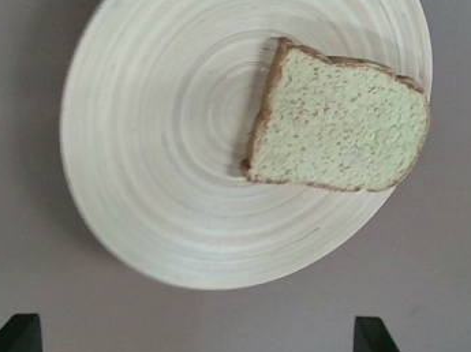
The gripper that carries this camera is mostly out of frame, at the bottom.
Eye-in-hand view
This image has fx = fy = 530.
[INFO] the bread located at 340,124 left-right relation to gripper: right
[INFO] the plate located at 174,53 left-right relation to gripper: left
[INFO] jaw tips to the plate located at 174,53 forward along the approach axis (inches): 9
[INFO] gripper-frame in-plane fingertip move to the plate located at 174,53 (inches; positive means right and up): [-1, 4]
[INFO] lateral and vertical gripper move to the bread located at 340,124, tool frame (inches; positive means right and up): [4, 2]
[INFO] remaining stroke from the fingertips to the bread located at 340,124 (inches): 11
